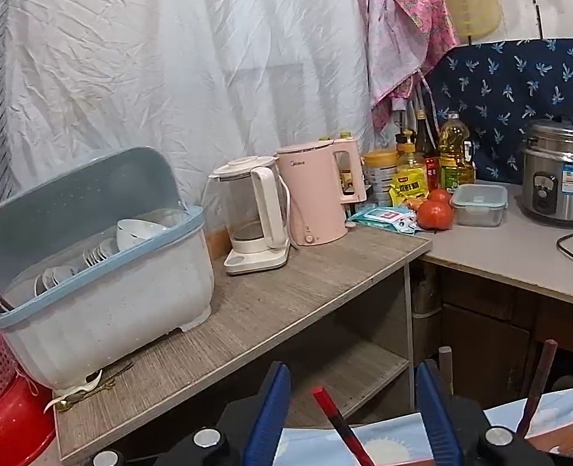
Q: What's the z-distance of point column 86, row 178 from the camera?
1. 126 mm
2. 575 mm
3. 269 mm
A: 2. 575 mm
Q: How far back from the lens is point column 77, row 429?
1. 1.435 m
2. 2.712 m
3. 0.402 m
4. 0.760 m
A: 3. 0.402 m
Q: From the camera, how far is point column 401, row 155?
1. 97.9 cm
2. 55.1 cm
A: 1. 97.9 cm
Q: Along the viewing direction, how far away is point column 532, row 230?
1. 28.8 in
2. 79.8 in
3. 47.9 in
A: 1. 28.8 in
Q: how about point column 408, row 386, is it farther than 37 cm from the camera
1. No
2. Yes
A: 2. Yes
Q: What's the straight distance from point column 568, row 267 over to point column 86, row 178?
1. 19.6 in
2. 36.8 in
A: 2. 36.8 in
